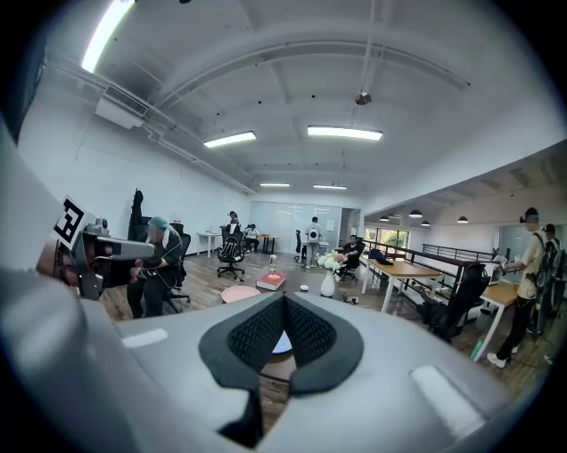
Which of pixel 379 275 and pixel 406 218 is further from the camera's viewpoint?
pixel 406 218

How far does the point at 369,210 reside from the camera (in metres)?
4.812

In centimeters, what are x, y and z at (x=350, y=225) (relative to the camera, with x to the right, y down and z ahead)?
(288.8, -4.3, 543.6)

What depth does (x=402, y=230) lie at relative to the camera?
4165 mm

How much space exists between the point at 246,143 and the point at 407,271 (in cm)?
478.8

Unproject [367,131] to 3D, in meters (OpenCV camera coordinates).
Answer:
(1.258, -1.438, 1.584)

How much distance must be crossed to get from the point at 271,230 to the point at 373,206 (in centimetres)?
429.4

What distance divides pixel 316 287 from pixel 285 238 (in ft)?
15.600

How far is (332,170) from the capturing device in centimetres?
481.8

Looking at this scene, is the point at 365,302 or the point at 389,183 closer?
the point at 365,302

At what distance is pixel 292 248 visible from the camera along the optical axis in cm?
568.0

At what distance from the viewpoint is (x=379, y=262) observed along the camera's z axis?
2045 mm

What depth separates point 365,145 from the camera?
9.857ft

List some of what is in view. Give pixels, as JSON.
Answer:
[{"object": "blue plate", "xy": [281, 343]}]

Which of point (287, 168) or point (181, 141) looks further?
point (287, 168)

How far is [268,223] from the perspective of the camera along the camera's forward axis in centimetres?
604.1

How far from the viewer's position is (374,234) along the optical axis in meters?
4.898

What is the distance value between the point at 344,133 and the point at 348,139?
161.0 centimetres
